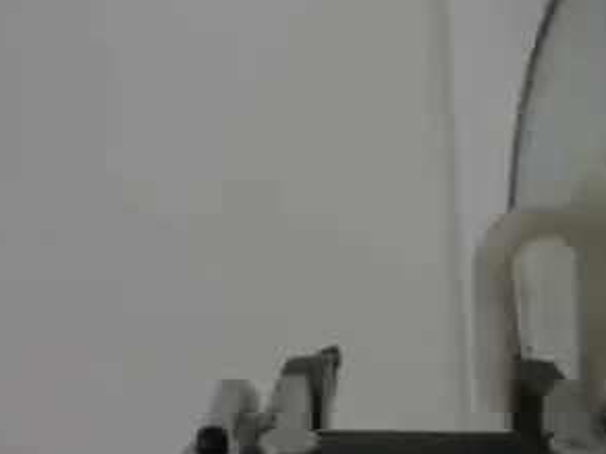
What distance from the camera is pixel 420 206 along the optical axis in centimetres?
43.6

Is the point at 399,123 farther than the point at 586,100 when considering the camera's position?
Yes

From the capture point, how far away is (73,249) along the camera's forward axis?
425mm

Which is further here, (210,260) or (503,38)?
(210,260)

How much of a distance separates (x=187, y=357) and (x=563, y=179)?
0.263 metres

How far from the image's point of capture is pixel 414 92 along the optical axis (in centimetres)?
42.5

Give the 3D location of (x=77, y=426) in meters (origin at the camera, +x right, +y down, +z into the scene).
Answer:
(-0.135, 0.121, 0.440)

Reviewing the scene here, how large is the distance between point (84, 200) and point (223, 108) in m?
0.098

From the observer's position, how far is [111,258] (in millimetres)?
427

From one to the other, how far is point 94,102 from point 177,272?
0.367 feet

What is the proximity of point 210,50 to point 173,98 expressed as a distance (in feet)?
0.118

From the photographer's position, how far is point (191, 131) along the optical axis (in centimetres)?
42.0

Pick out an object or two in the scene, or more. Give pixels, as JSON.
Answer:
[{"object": "cream handle", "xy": [569, 282]}]

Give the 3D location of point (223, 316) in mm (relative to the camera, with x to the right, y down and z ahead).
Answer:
(-48, 55, 438)

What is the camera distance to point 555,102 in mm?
275

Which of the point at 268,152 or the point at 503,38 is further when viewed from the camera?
the point at 268,152

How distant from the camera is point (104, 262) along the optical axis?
427 millimetres

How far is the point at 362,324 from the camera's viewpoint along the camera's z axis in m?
0.445
